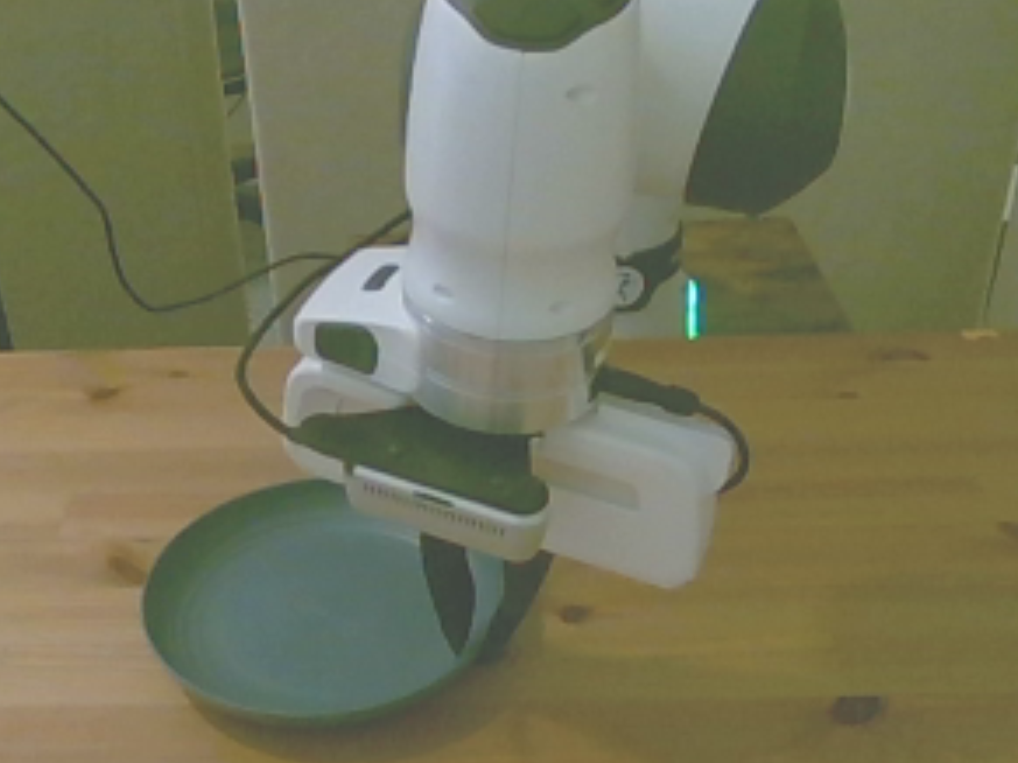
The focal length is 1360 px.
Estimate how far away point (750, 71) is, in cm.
52.8
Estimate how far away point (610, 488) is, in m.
0.57
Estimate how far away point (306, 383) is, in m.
0.60
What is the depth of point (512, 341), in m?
0.52
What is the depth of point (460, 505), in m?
0.61
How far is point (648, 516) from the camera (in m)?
0.57
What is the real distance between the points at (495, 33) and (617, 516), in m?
0.22
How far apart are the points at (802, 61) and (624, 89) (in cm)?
9.9
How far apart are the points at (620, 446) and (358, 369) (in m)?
0.11
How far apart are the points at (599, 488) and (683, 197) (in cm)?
12.8
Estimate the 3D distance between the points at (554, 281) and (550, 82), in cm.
8.0
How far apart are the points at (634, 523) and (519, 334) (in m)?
0.11
